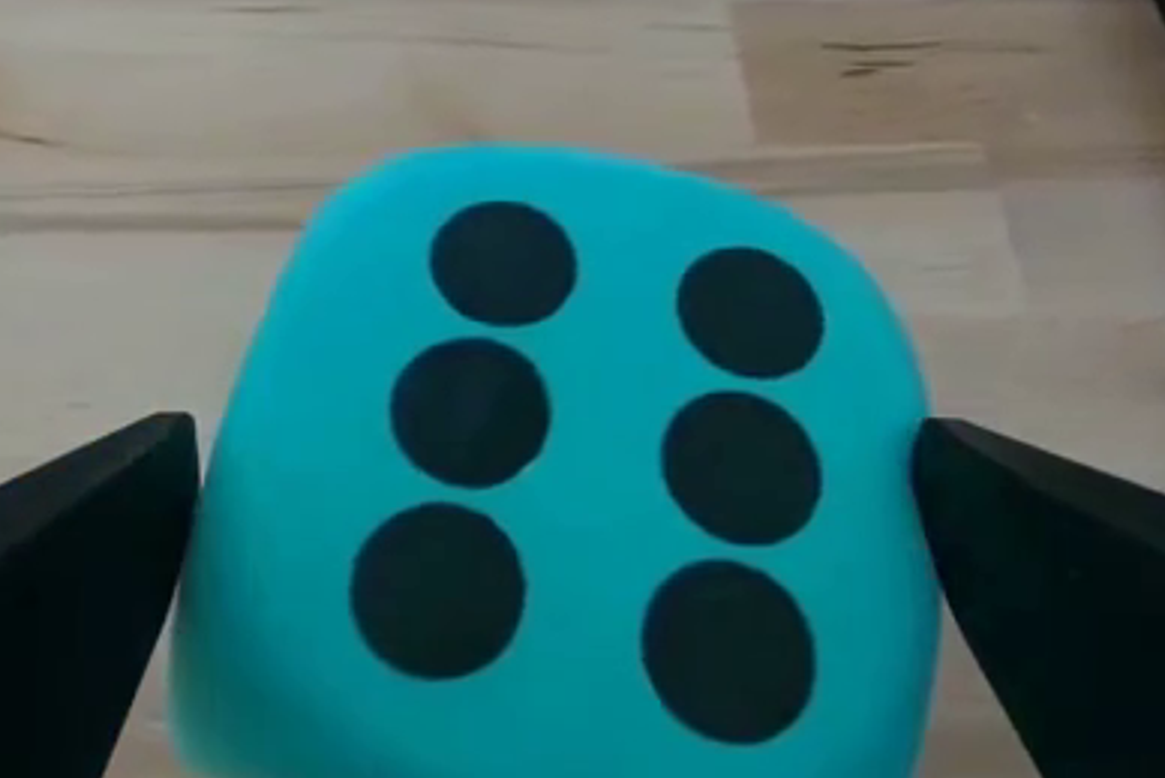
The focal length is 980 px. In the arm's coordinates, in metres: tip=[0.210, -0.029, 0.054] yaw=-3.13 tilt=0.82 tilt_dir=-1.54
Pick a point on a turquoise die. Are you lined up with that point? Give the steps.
Turquoise die: pixel (559, 611)
Going straight down, the gripper lands at: (562, 455)
Offset right in the picture ≈ -0.002 m
Offset up in the picture ≈ -0.018 m
Picture right, in the arm's axes = (cos(yaw), sin(yaw)) = (cos(-3.13), sin(-3.13)) = (-1.000, -0.012)
Picture up, in the arm's axes = (-sin(yaw), cos(yaw)) = (0.012, -1.000)
Move = offset right × picture right + offset up × picture up = -0.002 × (-1.000, -0.012) + (-0.018) × (0.012, -1.000) = (0.002, 0.018) m
New position = tip + move = (0.210, -0.029) + (0.002, 0.018) = (0.212, -0.011) m
Distance to move = √(0.002² + 0.018²) = 0.018 m
Lined up (within 0.02 m)? 0.018 < 0.02, so yes
